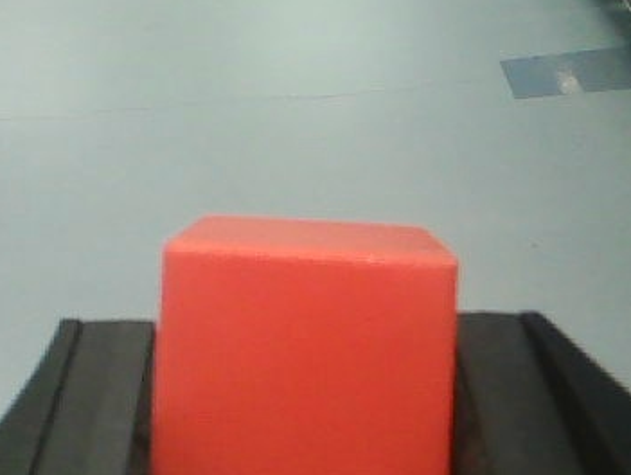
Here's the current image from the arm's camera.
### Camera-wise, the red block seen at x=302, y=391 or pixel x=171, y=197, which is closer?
the red block seen at x=302, y=391

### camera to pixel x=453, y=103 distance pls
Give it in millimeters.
1659 mm

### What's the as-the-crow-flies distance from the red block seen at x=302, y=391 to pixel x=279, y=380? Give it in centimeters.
0.3 cm

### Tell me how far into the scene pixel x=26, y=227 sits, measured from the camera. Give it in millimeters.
1540 mm

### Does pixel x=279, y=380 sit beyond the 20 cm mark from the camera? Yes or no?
no

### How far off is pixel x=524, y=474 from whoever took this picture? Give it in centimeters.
9.5 cm

